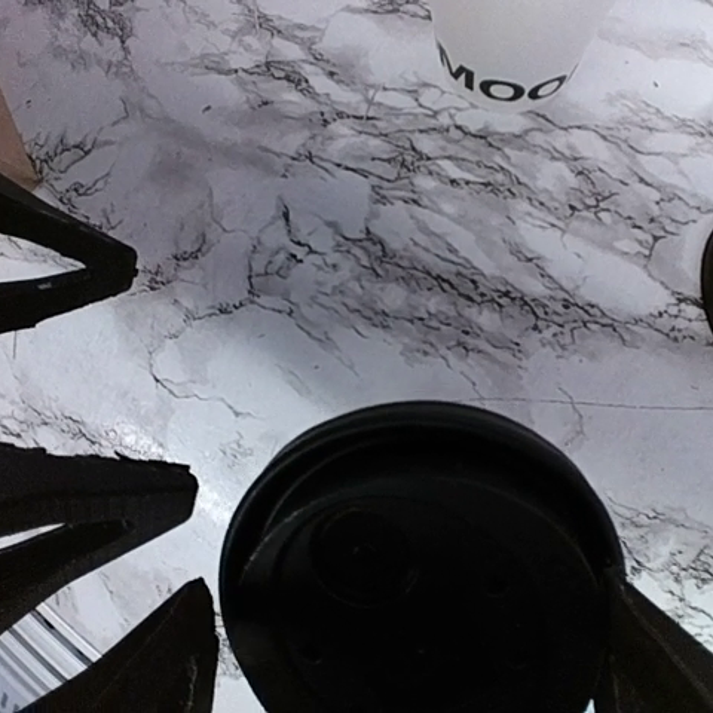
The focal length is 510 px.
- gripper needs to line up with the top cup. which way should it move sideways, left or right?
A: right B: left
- A
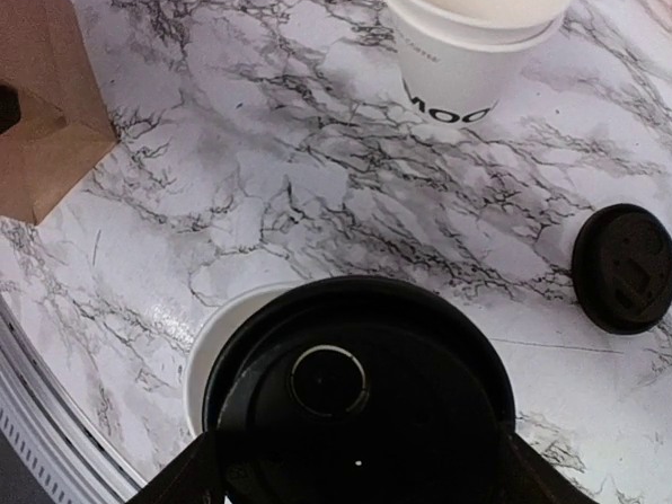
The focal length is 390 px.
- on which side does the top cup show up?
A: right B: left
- A
